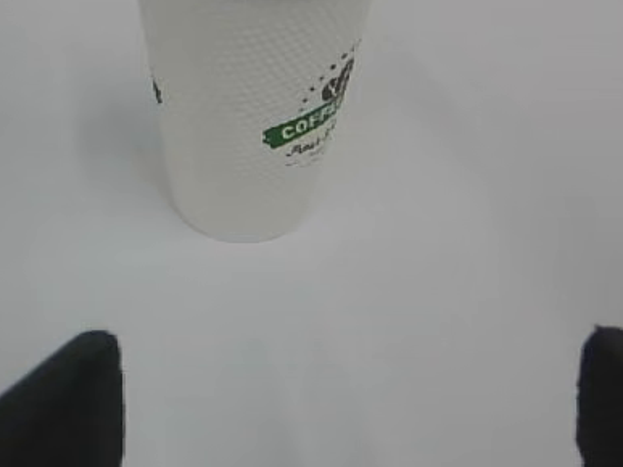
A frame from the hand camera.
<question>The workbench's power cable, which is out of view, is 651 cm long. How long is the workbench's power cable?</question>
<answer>The power cable is 651 cm long.</answer>
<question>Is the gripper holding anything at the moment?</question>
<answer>No, nothing</answer>
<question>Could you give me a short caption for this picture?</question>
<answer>Coffee cup on a white surface</answer>
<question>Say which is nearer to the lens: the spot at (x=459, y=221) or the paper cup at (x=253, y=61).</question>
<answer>The paper cup at (x=253, y=61)</answer>
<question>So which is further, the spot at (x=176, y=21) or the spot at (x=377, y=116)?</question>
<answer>The spot at (x=377, y=116)</answer>
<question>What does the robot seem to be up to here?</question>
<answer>It may be reaching for the coffee cup, though the photo alone doesn't make that certain.</answer>
